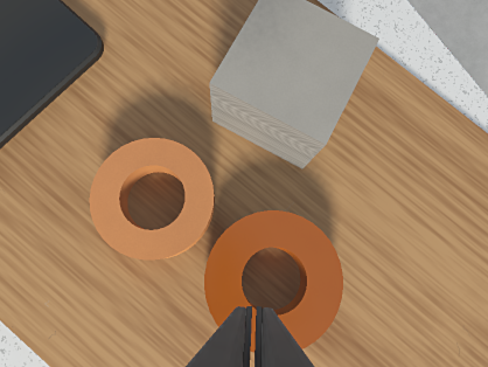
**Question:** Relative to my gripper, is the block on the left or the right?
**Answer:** right

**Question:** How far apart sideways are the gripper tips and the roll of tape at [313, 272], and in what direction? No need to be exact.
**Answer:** right 3 cm

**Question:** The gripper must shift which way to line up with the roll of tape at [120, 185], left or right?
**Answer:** left

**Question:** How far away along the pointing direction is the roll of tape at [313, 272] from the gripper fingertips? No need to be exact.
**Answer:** ~10 cm

